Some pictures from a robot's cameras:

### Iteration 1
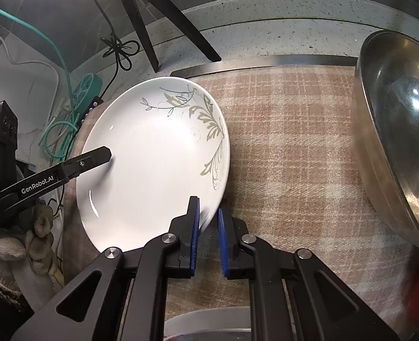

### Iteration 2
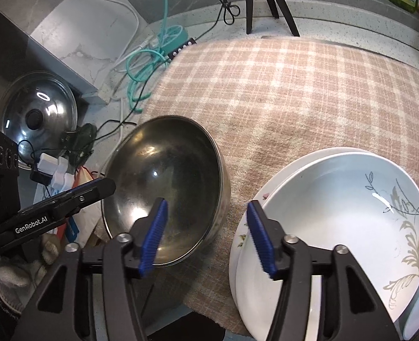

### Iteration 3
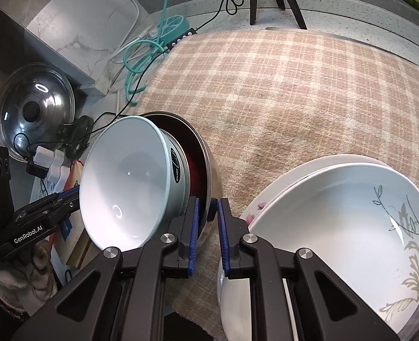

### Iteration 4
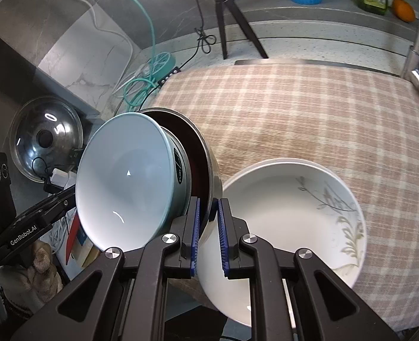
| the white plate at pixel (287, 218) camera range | 189 millimetres. |
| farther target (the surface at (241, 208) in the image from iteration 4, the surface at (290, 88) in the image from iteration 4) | The surface at (290, 88) in the image from iteration 4. |
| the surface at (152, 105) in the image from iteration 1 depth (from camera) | 183 millimetres. |
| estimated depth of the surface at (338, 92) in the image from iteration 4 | 221 millimetres. |
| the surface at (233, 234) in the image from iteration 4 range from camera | 86 millimetres. |
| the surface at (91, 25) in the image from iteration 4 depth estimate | 346 millimetres. |
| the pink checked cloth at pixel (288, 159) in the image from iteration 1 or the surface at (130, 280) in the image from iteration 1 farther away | The pink checked cloth at pixel (288, 159) in the image from iteration 1. |
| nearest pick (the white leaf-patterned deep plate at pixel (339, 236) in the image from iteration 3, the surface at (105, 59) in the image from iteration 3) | The white leaf-patterned deep plate at pixel (339, 236) in the image from iteration 3. |
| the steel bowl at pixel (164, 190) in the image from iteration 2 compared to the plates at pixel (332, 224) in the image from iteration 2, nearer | The plates. |
